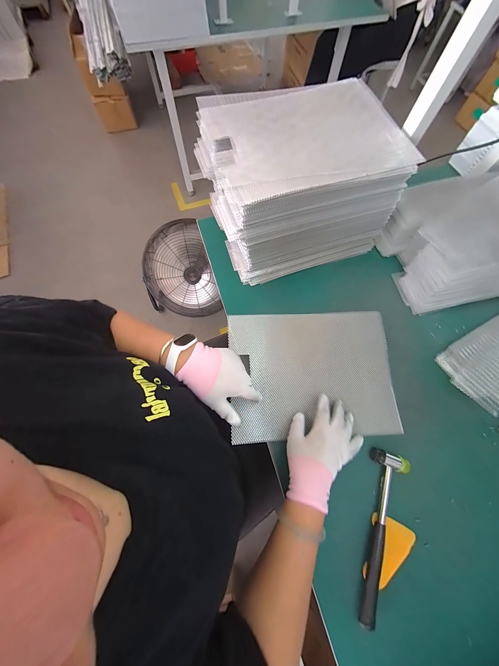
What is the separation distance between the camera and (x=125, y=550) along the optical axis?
0.636 ft

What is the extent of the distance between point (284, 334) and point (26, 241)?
6.642 feet

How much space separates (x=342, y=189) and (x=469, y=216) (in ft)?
1.043

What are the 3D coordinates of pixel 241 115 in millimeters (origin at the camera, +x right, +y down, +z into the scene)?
(-15, -422, 458)

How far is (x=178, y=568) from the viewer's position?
20.5 centimetres

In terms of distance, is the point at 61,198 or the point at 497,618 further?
the point at 61,198

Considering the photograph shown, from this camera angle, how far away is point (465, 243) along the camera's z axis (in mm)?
473

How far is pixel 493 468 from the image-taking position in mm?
433

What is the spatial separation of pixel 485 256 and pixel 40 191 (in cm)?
239.6

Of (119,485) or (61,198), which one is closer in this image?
(119,485)

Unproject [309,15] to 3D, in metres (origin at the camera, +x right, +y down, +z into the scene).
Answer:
(0.255, -1.356, 1.005)

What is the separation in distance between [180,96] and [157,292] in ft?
5.951

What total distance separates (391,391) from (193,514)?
0.430 metres

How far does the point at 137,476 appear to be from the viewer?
23.1cm

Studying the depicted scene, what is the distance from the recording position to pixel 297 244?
500 mm

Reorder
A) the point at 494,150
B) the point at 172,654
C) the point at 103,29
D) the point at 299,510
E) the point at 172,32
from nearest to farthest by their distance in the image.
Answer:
1. the point at 172,654
2. the point at 299,510
3. the point at 494,150
4. the point at 172,32
5. the point at 103,29

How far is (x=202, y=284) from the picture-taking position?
43.81 inches

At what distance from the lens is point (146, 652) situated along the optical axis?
165 mm

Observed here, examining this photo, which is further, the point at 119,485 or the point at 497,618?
the point at 497,618

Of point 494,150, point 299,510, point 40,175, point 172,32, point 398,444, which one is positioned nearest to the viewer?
point 299,510

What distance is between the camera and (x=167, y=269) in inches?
41.88

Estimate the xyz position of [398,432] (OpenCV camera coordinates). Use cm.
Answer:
(28.8, 19.2, 45.3)

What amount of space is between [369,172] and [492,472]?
58.3 cm
